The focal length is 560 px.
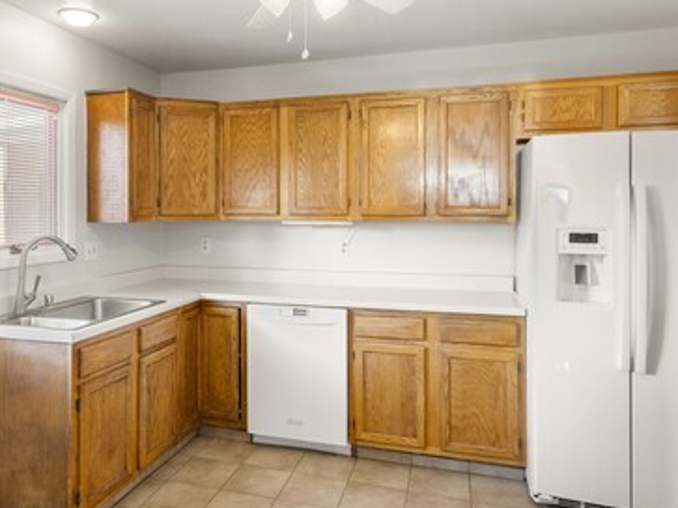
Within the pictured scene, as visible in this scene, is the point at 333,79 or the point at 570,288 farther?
the point at 333,79

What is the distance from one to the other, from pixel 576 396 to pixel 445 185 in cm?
130

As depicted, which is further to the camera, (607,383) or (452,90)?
(452,90)

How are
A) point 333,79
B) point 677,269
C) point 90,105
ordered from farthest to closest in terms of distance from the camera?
point 333,79 → point 90,105 → point 677,269

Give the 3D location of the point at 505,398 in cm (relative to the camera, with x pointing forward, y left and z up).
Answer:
(319, -86, -76)

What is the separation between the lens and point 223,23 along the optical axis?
9.95 ft

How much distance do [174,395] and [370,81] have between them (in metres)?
2.40

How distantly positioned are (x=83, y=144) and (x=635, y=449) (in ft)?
10.8

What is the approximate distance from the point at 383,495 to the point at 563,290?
4.41 feet

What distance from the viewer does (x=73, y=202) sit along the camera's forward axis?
315 cm

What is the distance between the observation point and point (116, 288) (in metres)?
3.56

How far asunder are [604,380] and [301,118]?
2.18 metres

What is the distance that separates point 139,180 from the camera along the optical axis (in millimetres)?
3341

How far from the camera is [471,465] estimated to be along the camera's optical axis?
10.9ft

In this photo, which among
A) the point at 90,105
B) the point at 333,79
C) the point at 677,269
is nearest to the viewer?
the point at 677,269

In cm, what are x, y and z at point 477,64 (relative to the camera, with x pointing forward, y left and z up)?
(370, -87, 123)

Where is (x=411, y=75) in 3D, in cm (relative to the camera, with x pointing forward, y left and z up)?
(379, -47, 120)

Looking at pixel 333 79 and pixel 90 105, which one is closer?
pixel 90 105

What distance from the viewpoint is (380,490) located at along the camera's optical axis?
304cm

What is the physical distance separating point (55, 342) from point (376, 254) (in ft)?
7.20

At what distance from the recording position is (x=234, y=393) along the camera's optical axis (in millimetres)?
3494

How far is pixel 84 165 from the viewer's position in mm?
3254

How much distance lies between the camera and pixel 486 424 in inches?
127
